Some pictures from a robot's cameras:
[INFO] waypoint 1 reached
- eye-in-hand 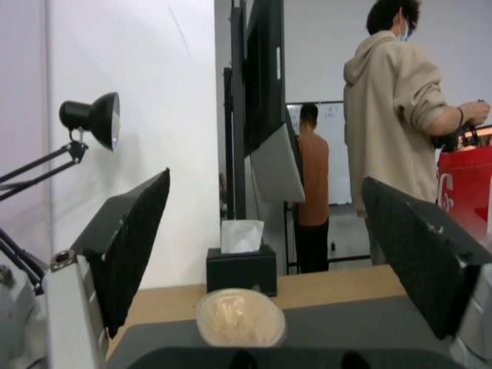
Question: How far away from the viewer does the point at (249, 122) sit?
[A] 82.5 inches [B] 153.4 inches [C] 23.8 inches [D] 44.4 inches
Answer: [D] 44.4 inches

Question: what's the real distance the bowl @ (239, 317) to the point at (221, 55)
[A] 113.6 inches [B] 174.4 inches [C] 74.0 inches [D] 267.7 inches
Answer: [A] 113.6 inches

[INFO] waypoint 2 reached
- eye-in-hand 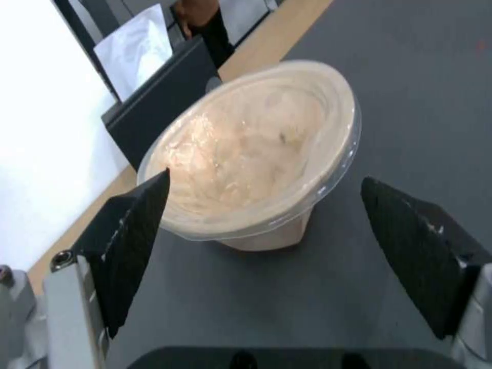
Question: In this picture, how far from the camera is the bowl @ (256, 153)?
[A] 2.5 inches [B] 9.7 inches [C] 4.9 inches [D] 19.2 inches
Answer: [B] 9.7 inches

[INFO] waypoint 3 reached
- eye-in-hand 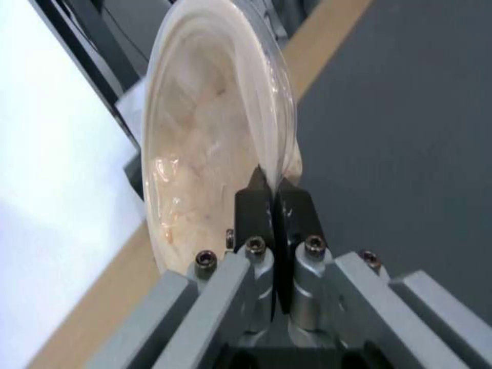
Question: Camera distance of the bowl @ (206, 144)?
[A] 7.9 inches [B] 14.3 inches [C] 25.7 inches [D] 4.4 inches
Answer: [A] 7.9 inches

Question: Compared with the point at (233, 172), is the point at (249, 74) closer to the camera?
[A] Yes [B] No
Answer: [A] Yes

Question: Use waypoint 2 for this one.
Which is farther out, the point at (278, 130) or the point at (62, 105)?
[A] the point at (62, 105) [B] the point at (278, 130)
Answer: [A] the point at (62, 105)

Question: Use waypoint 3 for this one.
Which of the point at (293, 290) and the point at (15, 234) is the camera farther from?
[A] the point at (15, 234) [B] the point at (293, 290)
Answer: [A] the point at (15, 234)

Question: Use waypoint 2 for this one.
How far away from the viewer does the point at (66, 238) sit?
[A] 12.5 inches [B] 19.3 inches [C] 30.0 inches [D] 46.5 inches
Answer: [B] 19.3 inches

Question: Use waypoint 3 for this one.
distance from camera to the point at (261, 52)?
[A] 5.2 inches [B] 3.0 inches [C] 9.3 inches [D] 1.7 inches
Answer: [A] 5.2 inches

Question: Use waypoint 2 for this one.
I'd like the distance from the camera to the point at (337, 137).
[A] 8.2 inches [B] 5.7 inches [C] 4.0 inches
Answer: [B] 5.7 inches

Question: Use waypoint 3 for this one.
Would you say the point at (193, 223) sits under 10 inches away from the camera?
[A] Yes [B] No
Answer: [A] Yes

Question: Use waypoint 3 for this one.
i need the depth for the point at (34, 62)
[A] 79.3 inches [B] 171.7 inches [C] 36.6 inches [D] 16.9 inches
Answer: [D] 16.9 inches

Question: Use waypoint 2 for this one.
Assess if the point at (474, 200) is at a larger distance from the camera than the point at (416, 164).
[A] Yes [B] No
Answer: [B] No

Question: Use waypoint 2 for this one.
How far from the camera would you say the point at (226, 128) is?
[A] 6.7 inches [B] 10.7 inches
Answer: [B] 10.7 inches

